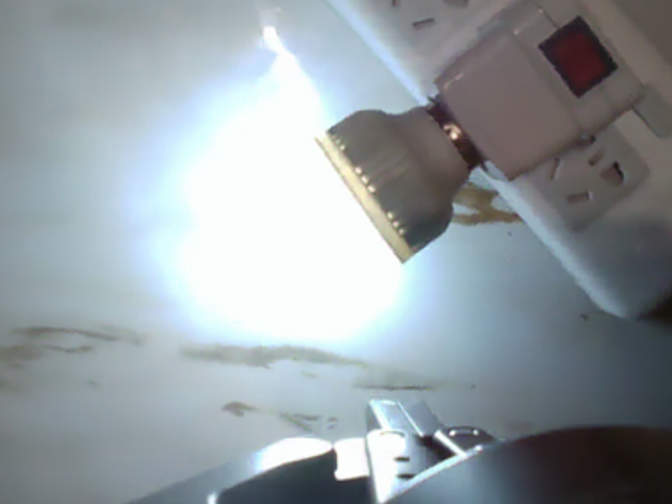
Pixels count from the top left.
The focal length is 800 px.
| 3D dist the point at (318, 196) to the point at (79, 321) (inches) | 4.5 |
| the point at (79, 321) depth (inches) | 13.3 |
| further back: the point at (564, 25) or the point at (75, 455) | point at (75, 455) |
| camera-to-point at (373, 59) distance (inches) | 12.7 |
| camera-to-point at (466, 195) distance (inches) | 13.0 |
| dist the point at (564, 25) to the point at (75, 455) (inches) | 10.2 |
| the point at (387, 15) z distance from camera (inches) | 11.5 |
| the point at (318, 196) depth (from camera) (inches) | 13.0 |
